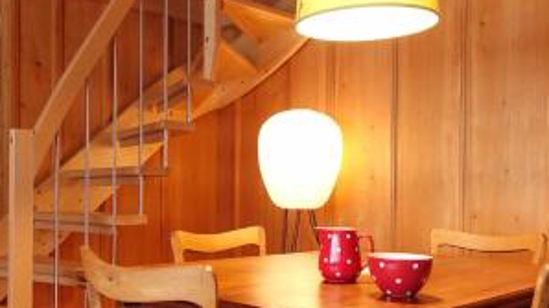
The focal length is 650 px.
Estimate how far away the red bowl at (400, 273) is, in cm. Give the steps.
Edges: (367, 267), (432, 267)
Real size ≈ 14.0 cm
Size in the image = 432 - 367 = 65 px
Distance = focal length * real size / size in the image = 650 * 14.0 / 65 = 140.0 cm
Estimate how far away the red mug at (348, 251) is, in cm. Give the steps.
Edges: (317, 250), (373, 250)
Real size ≈ 14.0 cm
Size in the image = 373 - 317 = 56 px
Distance = focal length * real size / size in the image = 650 * 14.0 / 56 = 162.5 cm
